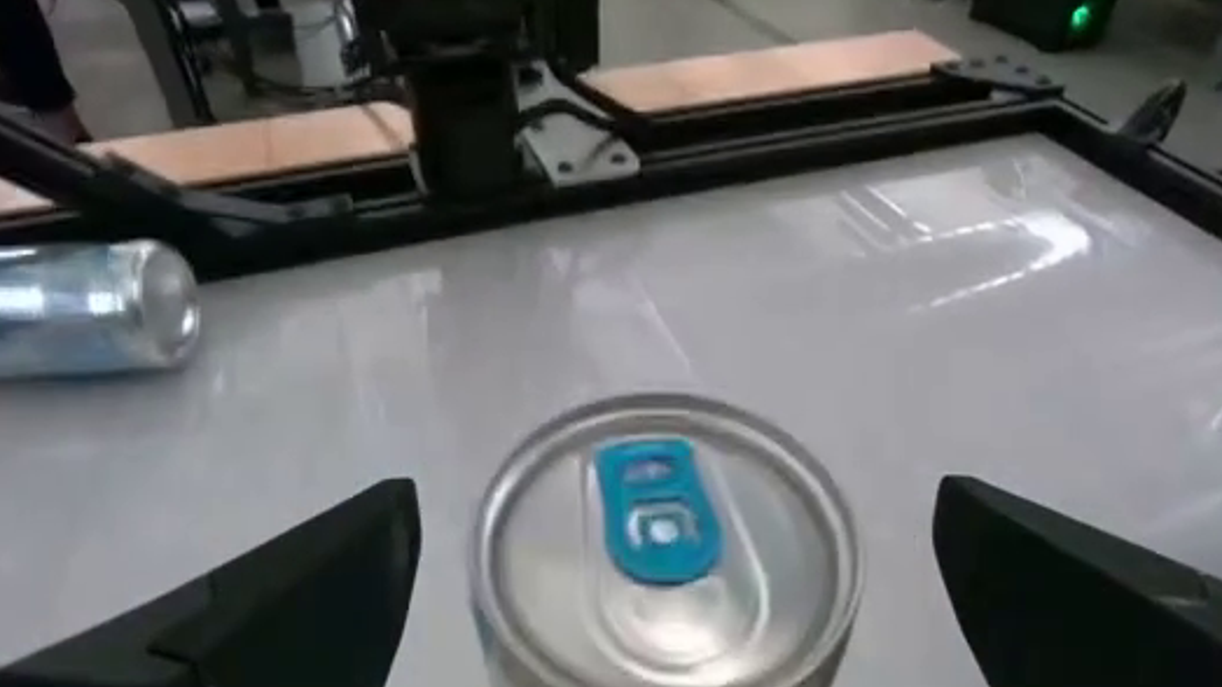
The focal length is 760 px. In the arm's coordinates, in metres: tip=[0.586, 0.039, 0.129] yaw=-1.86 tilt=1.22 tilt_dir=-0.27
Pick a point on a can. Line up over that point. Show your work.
Can: pixel (669, 554)
Where the gripper would land: (682, 522)
Offset right in the picture ≈ -0.002 m
Offset up in the picture ≈ -0.011 m
Picture right, in the arm's axes = (cos(yaw), sin(yaw)) = (cos(-1.86), sin(-1.86)) = (-0.285, -0.958)
Picture up, in the arm's axes = (-sin(yaw), cos(yaw)) = (0.958, -0.285)
Move = offset right * picture right + offset up * picture up = -0.002 * (-0.285, -0.958) + (-0.011) * (0.958, -0.285) = (-0.010, 0.005) m
Goal = tip + move = (0.586, 0.039) + (-0.010, 0.005) = (0.576, 0.044) m
Distance to move = sqrt((-0.010)^2 + 0.005^2) = 0.011 m
Lined up before the move (within 0.02 m)? 0.011 < 0.02, so yes
